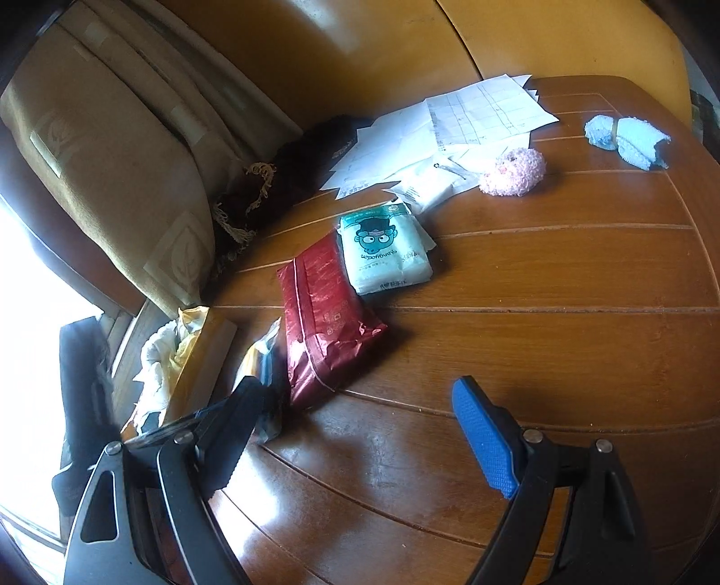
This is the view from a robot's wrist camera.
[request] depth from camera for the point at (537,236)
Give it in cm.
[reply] The point at (537,236) sits about 15.3cm away.
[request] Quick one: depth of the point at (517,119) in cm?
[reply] I'd estimate 22.6cm.
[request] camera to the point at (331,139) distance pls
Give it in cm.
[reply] Approximately 46.4cm.
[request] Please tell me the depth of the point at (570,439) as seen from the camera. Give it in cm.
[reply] About 8.8cm from the camera.
